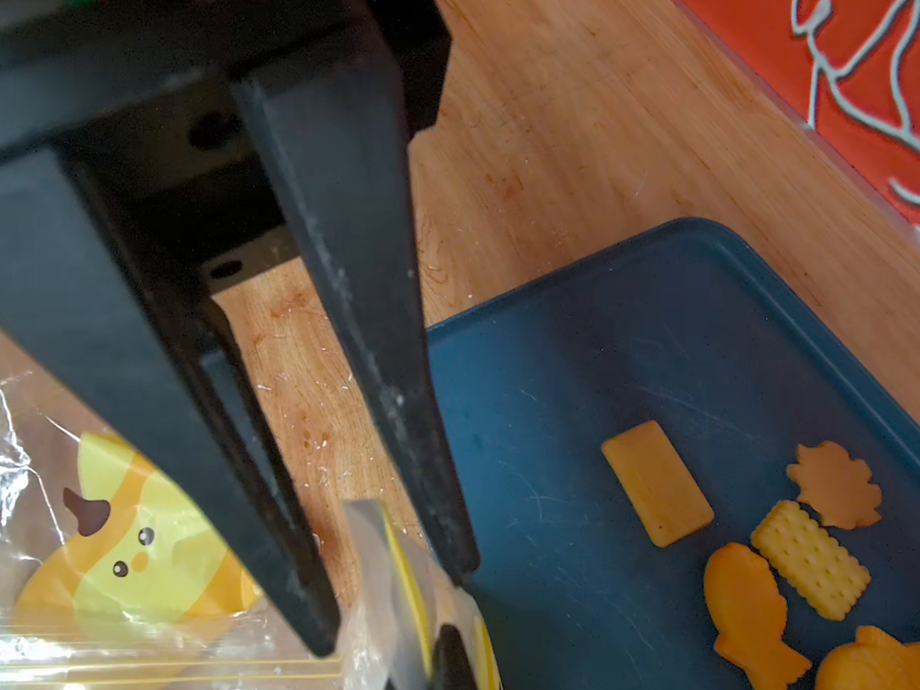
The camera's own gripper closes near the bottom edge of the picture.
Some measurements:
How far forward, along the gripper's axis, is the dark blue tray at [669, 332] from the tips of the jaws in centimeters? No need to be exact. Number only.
23
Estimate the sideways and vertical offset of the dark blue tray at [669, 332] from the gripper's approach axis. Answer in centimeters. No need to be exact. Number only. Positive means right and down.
[15, 4]
